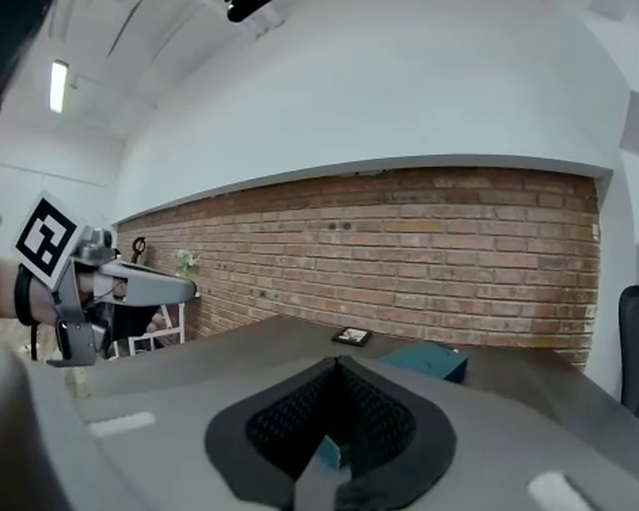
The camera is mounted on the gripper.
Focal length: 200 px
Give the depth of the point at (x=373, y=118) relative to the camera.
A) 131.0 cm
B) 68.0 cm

B)

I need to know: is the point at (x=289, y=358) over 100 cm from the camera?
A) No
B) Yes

A)

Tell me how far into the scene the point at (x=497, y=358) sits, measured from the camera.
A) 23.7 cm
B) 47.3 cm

B)

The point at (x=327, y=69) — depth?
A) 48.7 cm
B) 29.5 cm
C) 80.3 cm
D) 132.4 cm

C)

